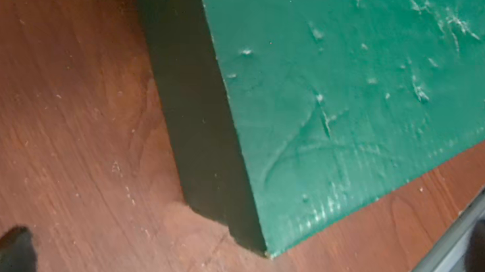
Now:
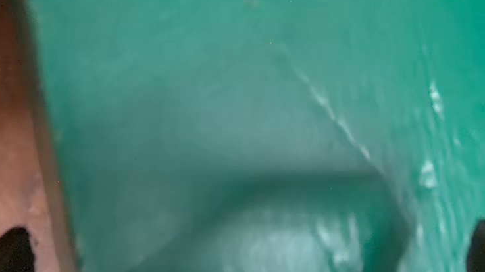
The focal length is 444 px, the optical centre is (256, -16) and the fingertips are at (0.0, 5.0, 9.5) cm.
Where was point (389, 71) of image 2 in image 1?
out of view
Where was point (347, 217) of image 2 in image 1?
[315, 13]
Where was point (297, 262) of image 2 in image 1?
[286, 25]
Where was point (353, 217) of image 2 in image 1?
[318, 15]
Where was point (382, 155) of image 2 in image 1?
out of view
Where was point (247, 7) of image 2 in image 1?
out of view
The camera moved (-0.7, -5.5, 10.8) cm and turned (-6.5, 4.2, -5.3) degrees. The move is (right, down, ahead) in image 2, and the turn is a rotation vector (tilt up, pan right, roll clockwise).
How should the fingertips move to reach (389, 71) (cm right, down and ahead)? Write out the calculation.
In image 1: out of view, so can't triangulate
Estimated depth ~ 11.2 cm
Right of the camera = (x - centre x) * depth / focal length = (389 - 256) * 11.2 / 444 = 3.4 cm
Down from the camera = (y - centre y) * depth / focal length = (71 - (-16)) * 11.2 / 444 = 2.2 cm
From the fingertips = (right, down, depth) - fingertips = (3.4, 2.2, 11.2) - (0.0, 5.0, 9.5) = (3.4, -2.8, 1.7) cm
Between the fingers? no
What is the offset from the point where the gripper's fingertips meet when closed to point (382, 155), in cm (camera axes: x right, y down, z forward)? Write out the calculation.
In image 1: out of view, so can't triangulate
Estimated depth ~ 10.8 cm
Right of the camera ~ 3.1 cm
Down from the camera ~ 3.9 cm
From the fingertips = (right, down, depth) - fingertips = (3.1, 3.9, 10.8) - (0.0, 5.0, 9.5) = (3.1, -1.1, 1.3) cm
Between the fingers? no
